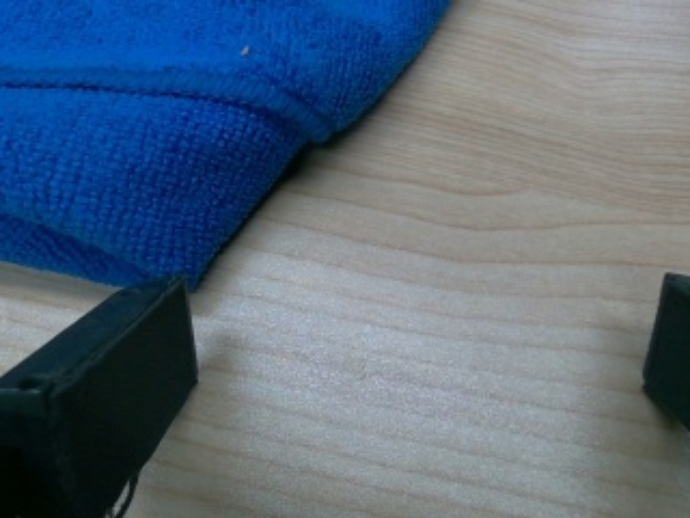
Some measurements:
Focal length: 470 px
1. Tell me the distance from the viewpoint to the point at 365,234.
11.1 centimetres
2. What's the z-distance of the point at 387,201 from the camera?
11.5 centimetres
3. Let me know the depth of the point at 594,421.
8.9 centimetres
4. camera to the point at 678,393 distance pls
7.3 centimetres
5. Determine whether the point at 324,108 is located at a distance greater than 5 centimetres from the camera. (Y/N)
Y
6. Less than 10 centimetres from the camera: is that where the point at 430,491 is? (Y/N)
Y
